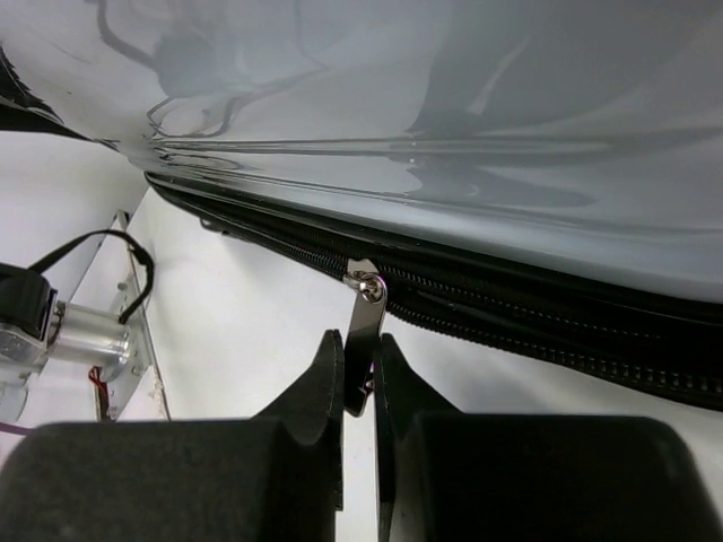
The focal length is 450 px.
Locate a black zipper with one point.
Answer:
[542,328]

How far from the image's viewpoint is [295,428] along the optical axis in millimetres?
72

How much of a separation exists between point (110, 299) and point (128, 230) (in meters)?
0.136

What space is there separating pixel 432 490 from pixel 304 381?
6.0 cm

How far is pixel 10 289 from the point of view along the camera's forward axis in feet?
1.503

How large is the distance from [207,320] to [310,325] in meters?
0.163

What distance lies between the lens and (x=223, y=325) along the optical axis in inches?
16.33

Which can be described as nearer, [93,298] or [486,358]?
[486,358]

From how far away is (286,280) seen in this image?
1.200 ft

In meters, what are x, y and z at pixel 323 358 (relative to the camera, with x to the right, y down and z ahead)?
(-0.012, 0.021, 0.117)

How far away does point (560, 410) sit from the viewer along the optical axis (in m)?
0.191

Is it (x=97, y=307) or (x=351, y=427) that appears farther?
(x=97, y=307)

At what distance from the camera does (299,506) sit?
0.055m

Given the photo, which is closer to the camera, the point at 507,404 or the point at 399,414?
the point at 399,414

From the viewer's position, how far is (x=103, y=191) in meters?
0.787

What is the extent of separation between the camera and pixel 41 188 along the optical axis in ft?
2.424

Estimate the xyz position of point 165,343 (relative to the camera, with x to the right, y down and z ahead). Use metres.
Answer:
(-0.225, 0.074, 0.486)

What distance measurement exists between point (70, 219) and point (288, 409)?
881mm
